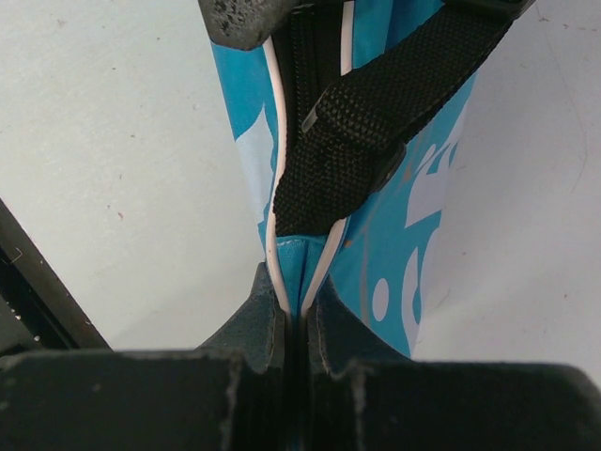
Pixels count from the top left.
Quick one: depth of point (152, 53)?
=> about 25 centimeters
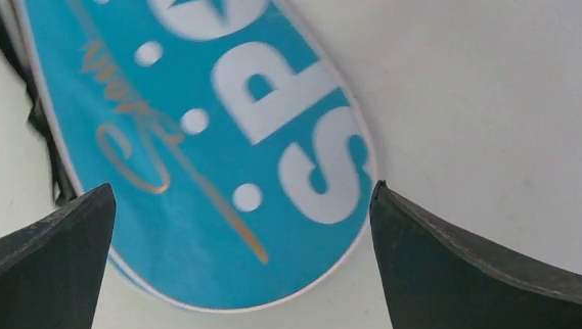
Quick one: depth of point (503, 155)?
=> about 45 centimeters
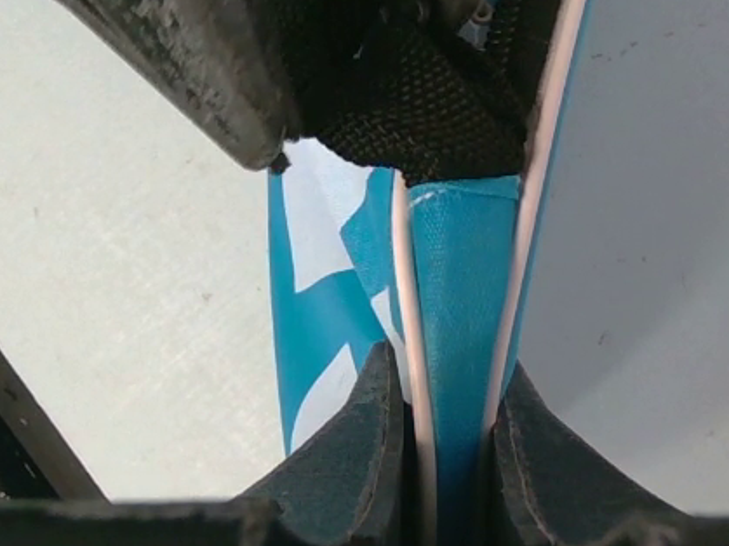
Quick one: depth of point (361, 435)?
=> about 10 centimeters
